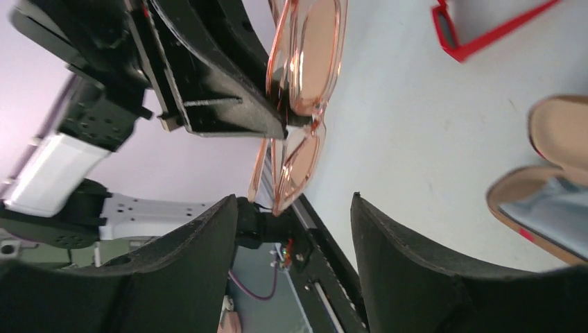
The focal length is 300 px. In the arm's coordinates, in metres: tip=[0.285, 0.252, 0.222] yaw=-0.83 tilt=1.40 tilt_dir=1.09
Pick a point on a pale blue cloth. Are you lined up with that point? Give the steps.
Pale blue cloth: at (550, 213)
Where the gripper would land, going straight down: (493, 218)
Gap right in the image ≈ 0.030 m
Gap up in the image ≈ 0.001 m
Image right, in the arm's axes = (cos(yaw), sin(yaw)) = (cos(-0.83), sin(-0.83)) = (0.675, -0.738)
Image up, in the arm's axes = (-sin(yaw), cos(yaw)) = (0.738, 0.675)
Move = gap right * image right + gap up * image up = 0.030 * (0.675, -0.738) + 0.001 * (0.738, 0.675) = (0.021, -0.021) m
New position = tip + move = (0.285, 0.252) + (0.021, -0.021) = (0.306, 0.231) m
Distance to move = sqrt(0.021^2 + (-0.021)^2) = 0.030 m
Lined up (within 0.02 m)? 0.030 >= 0.02, so no
